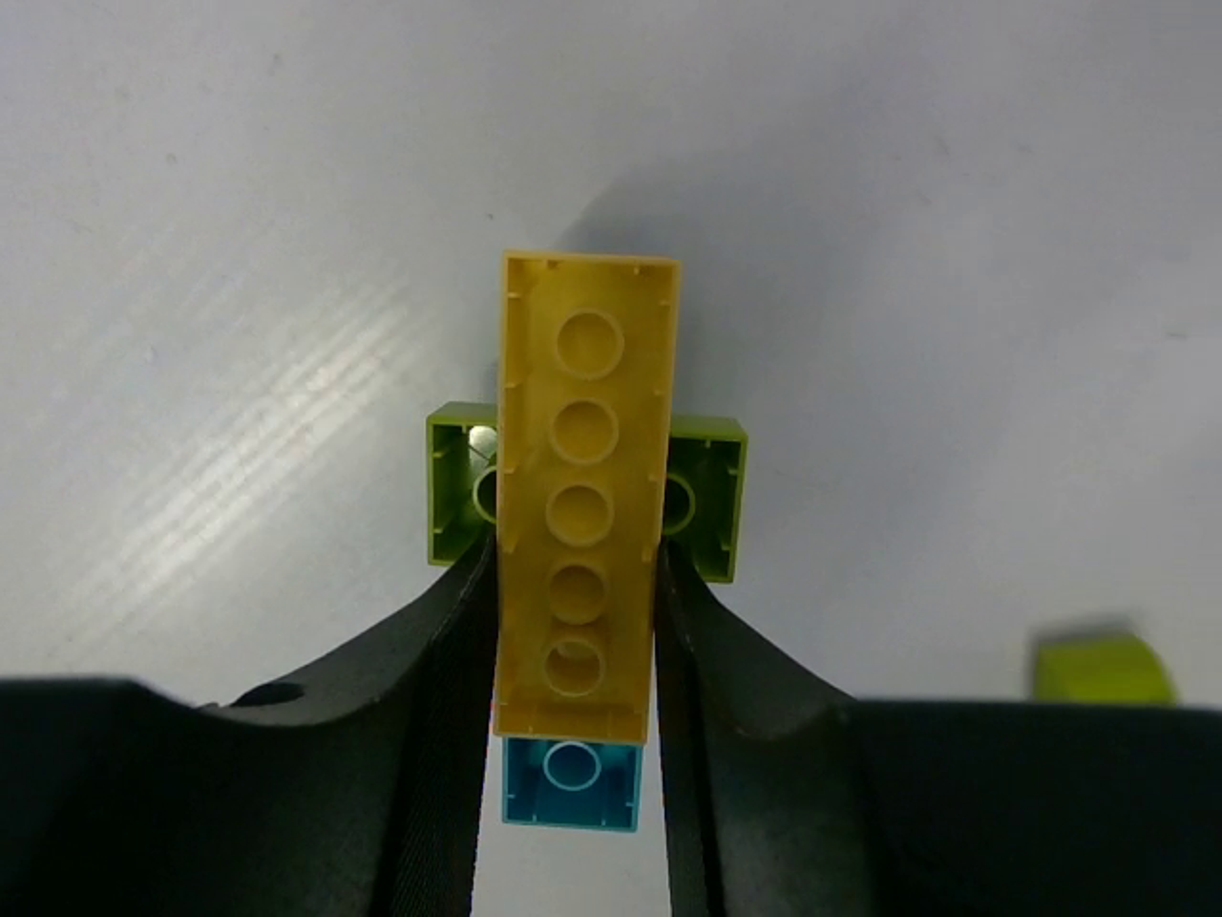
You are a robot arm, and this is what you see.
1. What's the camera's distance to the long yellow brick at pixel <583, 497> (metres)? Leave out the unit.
0.135
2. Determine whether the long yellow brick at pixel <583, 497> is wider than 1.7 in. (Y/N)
N
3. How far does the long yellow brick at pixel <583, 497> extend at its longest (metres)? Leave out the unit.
0.089
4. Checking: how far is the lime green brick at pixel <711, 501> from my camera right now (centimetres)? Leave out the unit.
15.4
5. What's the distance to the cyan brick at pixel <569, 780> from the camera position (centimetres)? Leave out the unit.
16.0
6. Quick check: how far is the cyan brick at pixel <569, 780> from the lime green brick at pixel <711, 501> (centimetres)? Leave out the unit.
6.7
